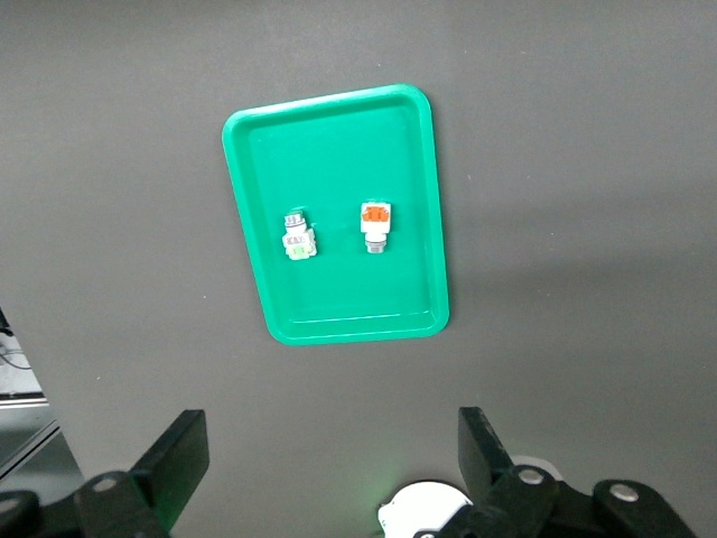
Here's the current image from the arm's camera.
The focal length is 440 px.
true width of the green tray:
26 cm
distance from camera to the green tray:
57 cm
